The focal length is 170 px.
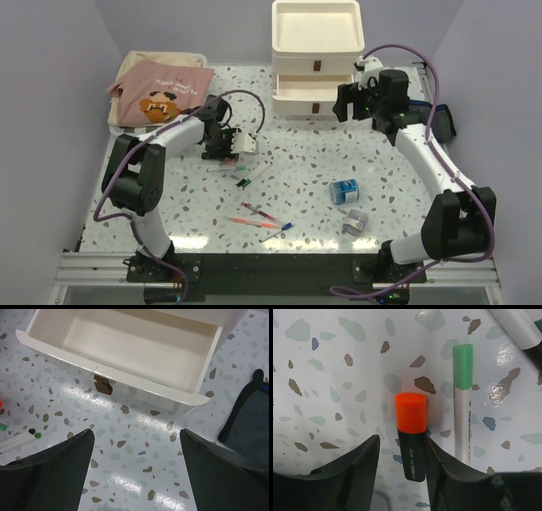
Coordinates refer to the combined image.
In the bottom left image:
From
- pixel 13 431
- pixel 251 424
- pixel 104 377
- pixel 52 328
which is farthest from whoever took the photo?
pixel 13 431

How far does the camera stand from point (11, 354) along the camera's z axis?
0.39 meters

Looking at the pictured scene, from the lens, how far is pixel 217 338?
19.3cm

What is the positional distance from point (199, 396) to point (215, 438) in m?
0.17

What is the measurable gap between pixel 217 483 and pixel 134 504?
0.28 meters

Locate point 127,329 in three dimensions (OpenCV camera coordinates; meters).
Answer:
(-0.018, -0.139, 0.276)

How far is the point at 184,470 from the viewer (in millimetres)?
318

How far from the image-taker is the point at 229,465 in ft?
0.23

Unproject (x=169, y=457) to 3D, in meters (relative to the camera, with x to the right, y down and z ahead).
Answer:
(0.061, 0.088, 0.324)

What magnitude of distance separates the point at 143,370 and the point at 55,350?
0.417ft

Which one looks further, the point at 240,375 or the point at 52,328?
the point at 240,375

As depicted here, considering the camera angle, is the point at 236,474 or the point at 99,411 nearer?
the point at 236,474

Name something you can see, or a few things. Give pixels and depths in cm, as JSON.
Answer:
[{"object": "navy pouch", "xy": [248, 418], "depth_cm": 31.3}]

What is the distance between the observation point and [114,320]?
28.1 cm

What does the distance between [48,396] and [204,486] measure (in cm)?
37.0

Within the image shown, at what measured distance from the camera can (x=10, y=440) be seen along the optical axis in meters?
0.36

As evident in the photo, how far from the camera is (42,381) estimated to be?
14.75 inches

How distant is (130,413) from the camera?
0.34 metres
